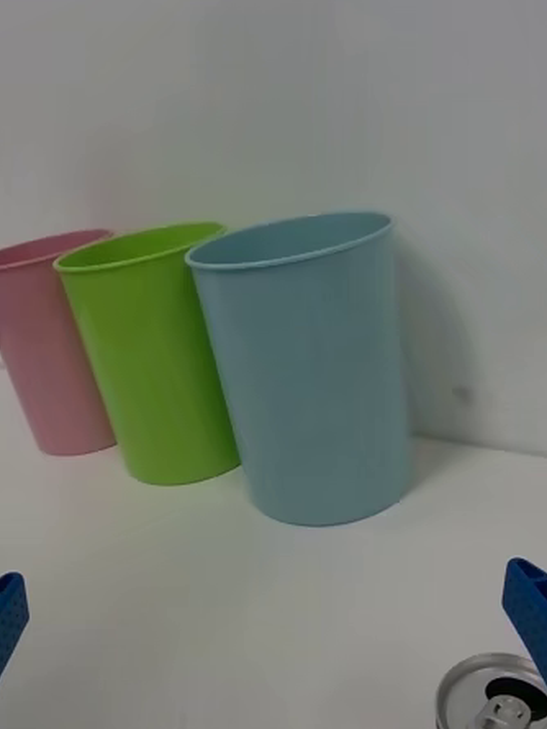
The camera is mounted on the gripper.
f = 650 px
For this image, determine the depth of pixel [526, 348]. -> Approx. 21.1 inches.
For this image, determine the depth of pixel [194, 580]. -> Approx. 18.9 inches.
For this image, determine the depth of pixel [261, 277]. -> Approx. 17.3 inches.
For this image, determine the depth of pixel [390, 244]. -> Approx. 18.8 inches.
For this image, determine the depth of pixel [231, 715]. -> Approx. 14.2 inches.
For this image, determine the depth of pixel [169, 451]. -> Approx. 23.8 inches.
